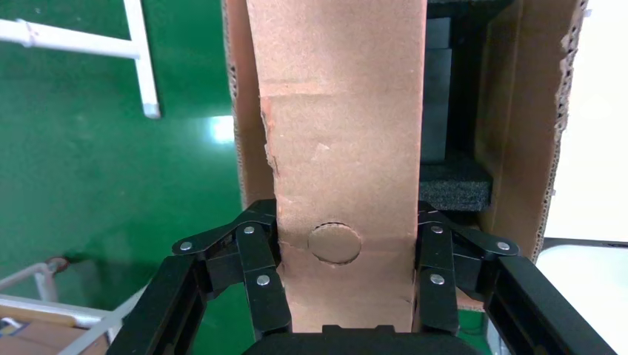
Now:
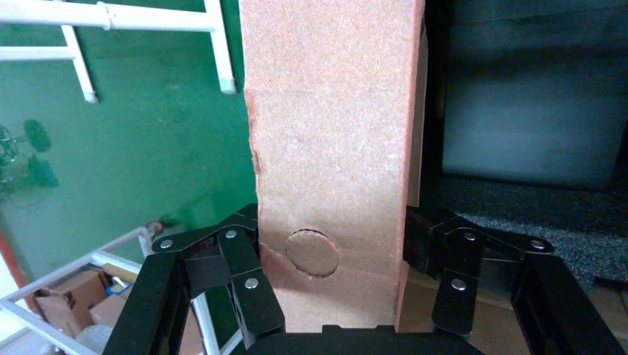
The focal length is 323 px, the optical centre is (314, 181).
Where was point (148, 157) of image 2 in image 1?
[53, 186]
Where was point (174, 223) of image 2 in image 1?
[81, 258]
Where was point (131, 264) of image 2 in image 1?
[29, 302]
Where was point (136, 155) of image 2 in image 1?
[37, 184]
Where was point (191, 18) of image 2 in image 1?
[116, 45]
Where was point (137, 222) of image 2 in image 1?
[31, 262]
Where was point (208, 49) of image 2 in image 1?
[129, 76]
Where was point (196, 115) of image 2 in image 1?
[115, 141]
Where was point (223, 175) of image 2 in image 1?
[143, 202]
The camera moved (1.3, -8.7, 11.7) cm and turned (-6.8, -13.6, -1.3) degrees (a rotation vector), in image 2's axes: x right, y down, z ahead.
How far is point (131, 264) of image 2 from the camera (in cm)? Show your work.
Same point in image 1: (29, 302)
Lens distortion: small
Corrected for the turn = (29, 302) rotated by (6.8, 13.6, 1.3) degrees = (148, 241)
Parallax in y = 241 - 264 = -23 px
Pixels from centre = 241 - 181 = 60 px
Depth = (focal length · move down - pixels from centre · move ahead) / parallax = (323 · (-8.7) - 60 · 11.7) / (-23) = (-2810.1 - 702) / (-23) = -3512.1 / (-23) = 152.7 cm
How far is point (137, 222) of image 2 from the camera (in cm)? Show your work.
Same point in image 1: (31, 262)
Lens distortion: small
Corrected for the turn = (31, 262) rotated by (6.8, 13.6, 1.3) degrees = (148, 209)
Parallax in y = 209 - 222 = -13 px
Pixels from centre = 209 - 181 = 28 px
Depth = (focal length · move down - pixels from centre · move ahead) / parallax = (323 · (-8.7) - 28 · 11.7) / (-13) = (-2810.1 - 327.6) / (-13) = -3137.7 / (-13) = 241.4 cm
